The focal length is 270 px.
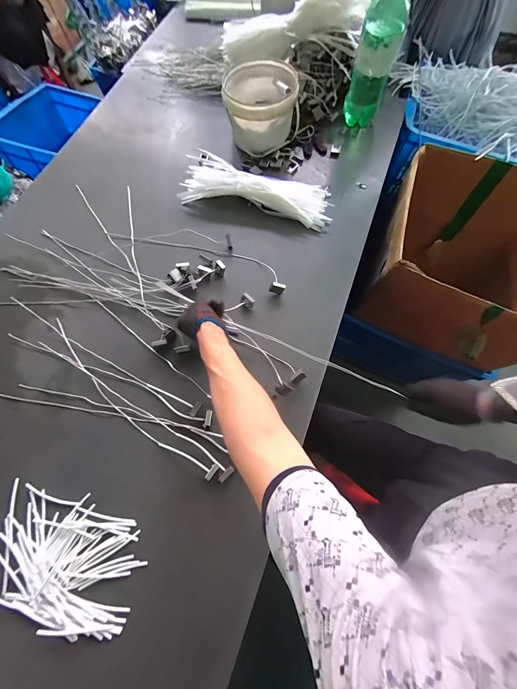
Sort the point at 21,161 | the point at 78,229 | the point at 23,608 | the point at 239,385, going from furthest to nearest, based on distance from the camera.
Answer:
the point at 21,161
the point at 78,229
the point at 23,608
the point at 239,385

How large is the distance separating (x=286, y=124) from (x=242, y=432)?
89.5 centimetres

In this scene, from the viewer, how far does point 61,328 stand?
653 mm

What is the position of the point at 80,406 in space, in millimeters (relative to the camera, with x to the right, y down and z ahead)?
(-382, 133, 585)

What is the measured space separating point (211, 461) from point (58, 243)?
72.5 cm

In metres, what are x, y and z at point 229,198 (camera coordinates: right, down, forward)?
(-0.080, -0.408, 0.757)

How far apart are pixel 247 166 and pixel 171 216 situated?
11.03 inches

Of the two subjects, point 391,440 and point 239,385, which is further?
point 391,440

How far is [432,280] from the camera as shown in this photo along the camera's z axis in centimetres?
65.6

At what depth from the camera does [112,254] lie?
726 millimetres

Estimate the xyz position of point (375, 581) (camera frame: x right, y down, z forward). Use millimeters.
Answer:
(83, 169, 194)

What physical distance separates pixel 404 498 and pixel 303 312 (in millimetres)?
571

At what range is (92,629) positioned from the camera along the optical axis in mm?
449

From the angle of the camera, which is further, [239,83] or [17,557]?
[239,83]

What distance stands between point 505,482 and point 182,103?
138.9cm

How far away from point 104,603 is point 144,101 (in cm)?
146.6

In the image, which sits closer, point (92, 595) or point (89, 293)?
point (92, 595)

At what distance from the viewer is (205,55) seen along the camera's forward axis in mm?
993

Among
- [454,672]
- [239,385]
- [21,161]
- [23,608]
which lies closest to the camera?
[454,672]

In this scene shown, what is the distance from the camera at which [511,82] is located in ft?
2.853

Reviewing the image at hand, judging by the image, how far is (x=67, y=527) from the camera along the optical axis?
0.496 m

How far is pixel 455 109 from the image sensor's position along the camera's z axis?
2.984ft

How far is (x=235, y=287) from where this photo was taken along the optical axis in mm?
777
